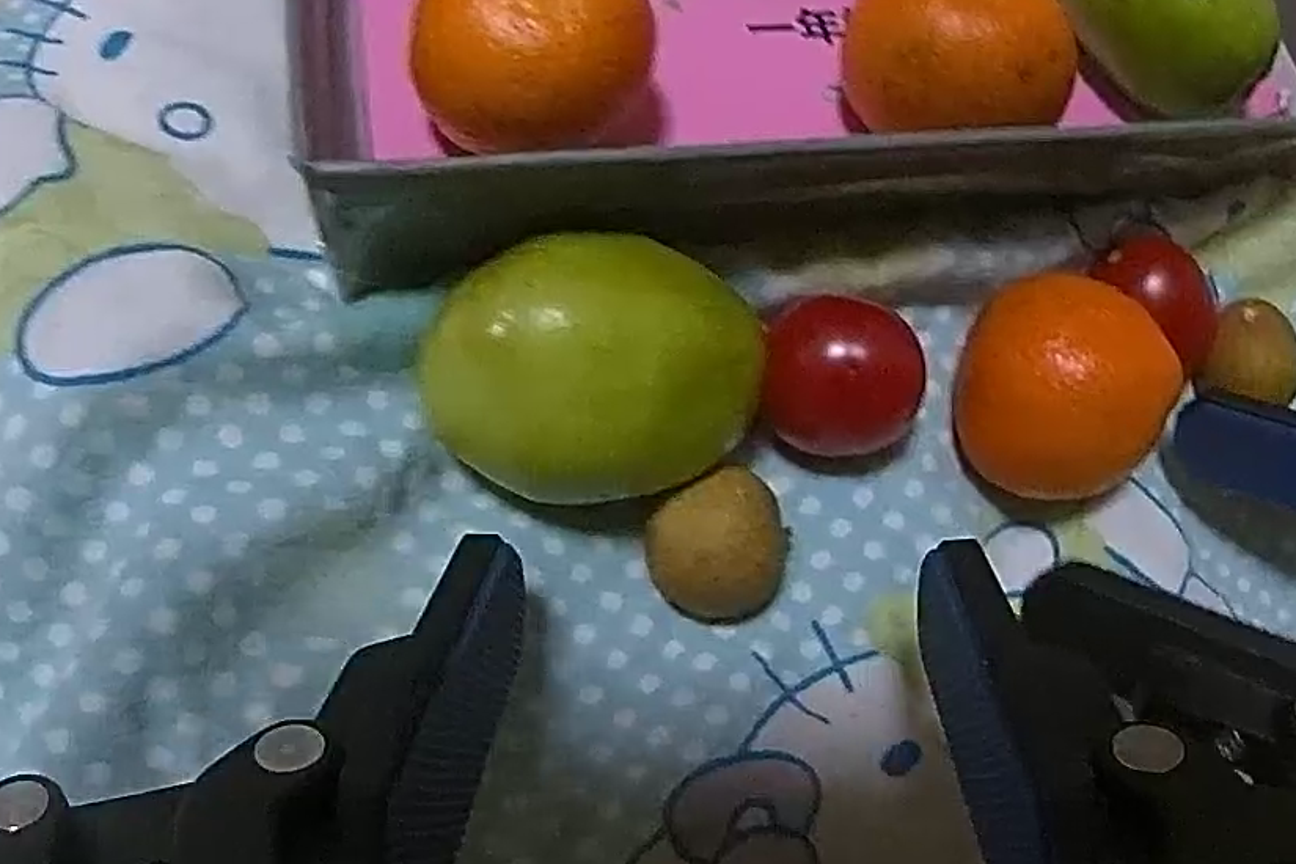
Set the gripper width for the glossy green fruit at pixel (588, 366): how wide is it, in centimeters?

Somewhere near 4.9 centimeters.

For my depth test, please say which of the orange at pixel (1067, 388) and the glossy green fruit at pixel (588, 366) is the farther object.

The orange is further.

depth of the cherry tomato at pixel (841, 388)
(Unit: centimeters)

Approximately 14.8 centimeters.

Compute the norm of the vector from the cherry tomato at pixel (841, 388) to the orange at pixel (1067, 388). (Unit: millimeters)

Straight line: 39 millimeters.

